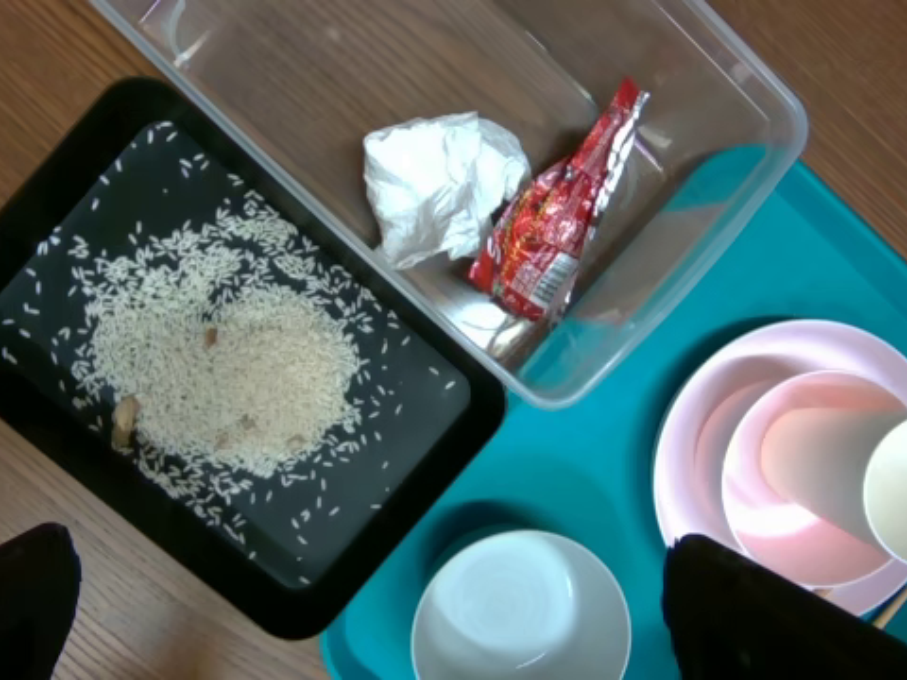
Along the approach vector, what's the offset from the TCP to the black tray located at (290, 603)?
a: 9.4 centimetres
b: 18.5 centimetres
b
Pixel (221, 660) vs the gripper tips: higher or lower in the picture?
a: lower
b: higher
a
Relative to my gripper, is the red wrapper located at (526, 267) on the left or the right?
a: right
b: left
a
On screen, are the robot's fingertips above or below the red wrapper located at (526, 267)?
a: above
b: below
b
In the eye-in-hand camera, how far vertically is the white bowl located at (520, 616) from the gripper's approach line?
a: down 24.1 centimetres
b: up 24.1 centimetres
a
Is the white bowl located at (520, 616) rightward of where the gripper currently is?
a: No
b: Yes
b
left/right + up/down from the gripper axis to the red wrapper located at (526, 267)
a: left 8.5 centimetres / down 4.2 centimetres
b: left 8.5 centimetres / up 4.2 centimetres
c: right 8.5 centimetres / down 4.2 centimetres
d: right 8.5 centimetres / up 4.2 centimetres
c
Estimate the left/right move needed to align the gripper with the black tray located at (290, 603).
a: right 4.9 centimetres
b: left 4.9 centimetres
b
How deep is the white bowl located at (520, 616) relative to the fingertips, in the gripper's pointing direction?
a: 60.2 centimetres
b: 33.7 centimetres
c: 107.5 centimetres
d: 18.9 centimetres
d
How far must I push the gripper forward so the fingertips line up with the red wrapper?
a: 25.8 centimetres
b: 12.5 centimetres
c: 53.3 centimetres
a
